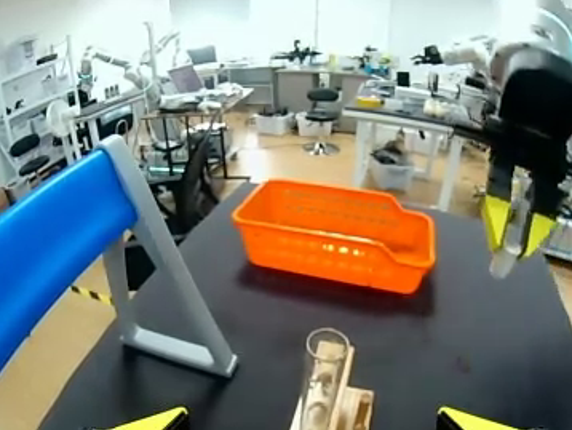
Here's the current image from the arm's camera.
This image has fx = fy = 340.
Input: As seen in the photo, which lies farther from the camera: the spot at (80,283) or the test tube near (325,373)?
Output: The spot at (80,283).
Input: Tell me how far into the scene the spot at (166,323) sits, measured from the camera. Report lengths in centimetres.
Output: Close to 43.1 cm.
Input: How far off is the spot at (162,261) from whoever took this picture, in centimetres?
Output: Close to 28.5 cm.
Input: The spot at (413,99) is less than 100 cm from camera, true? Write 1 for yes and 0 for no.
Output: 0
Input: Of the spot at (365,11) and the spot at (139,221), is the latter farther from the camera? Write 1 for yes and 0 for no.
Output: 0
